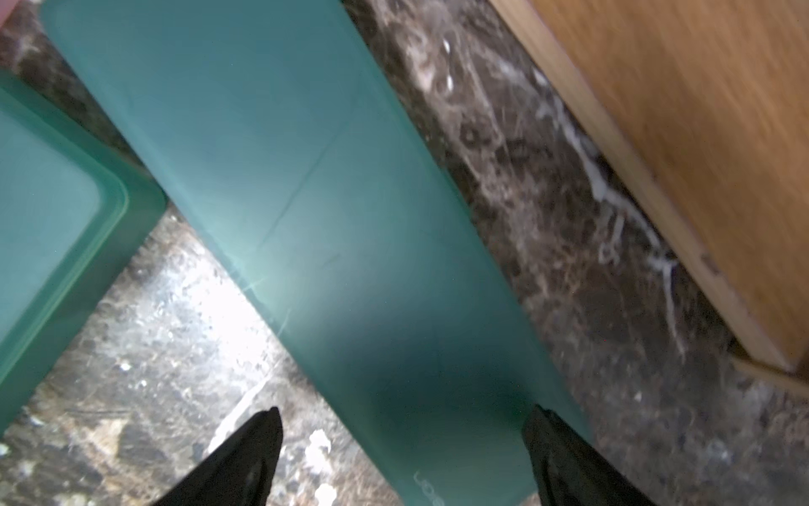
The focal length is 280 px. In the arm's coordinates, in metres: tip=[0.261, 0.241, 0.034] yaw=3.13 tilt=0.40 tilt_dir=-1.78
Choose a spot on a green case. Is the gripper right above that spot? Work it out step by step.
Green case: pixel (82, 208)
Where the gripper would land: (401, 414)
Offset right in the picture ≈ -0.093 m
Offset up in the picture ≈ 0.065 m
Picture right, in the arm's axes = (cos(yaw), sin(yaw)) = (cos(3.13), sin(3.13)) = (-1.000, 0.012)
Picture up, in the arm's axes = (-sin(yaw), cos(yaw)) = (-0.012, -1.000)
Move = offset right × picture right + offset up × picture up = -0.093 × (-1.000, 0.012) + 0.065 × (-0.012, -1.000) = (0.092, -0.066) m
New position = tip + move = (0.261, 0.241) + (0.092, -0.066) = (0.353, 0.175) m
Distance to move = √(0.092² + (-0.066)²) = 0.113 m
Lined up (within 0.02 m)? 0.113 ≥ 0.02, so no
